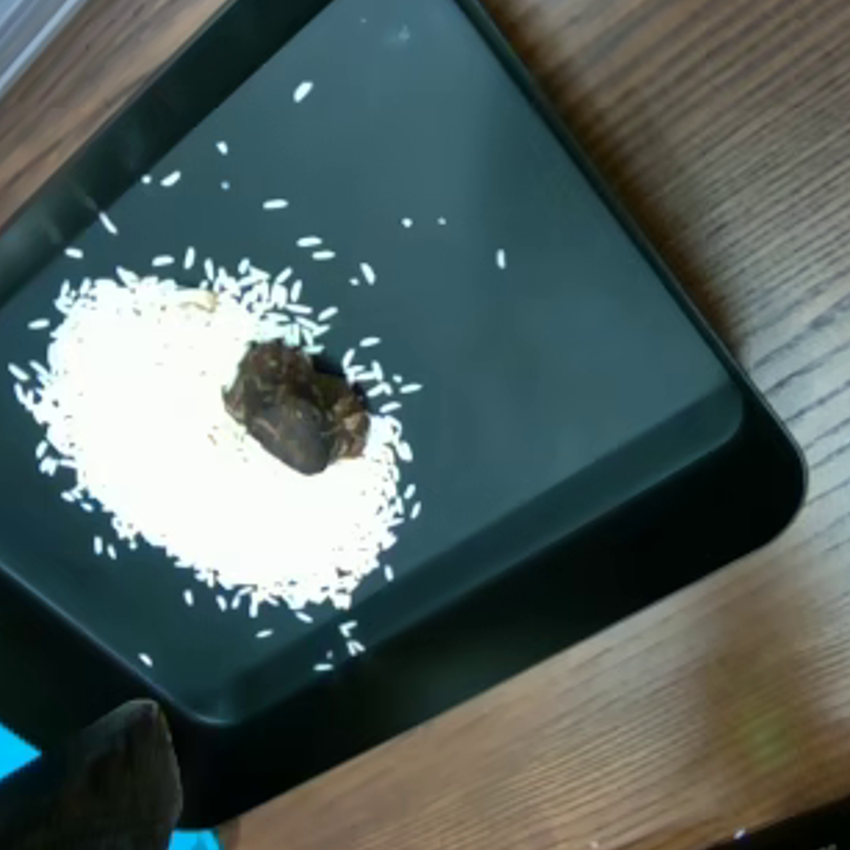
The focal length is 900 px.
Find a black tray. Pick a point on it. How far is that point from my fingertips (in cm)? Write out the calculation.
Where the fingertips would meet: pixel (519, 755), depth: about 9.5 cm
Black tray: pixel (604, 472), depth: about 28.8 cm
Ahead = object depth - fingertip depth = 28.8 - 9.5 = 19.3 cm
Right of the fingertips: about 2.7 cm
Down from the fingertips: about -2.0 cm
Total distance = sqrt(ahead^2 + right^2 + down^2) = sqrt(19.3^2 + 2.7^2 + (-2.0)^2) = 19.6 cm
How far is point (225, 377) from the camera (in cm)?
27.5
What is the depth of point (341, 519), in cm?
30.2
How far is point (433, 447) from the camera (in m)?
0.285
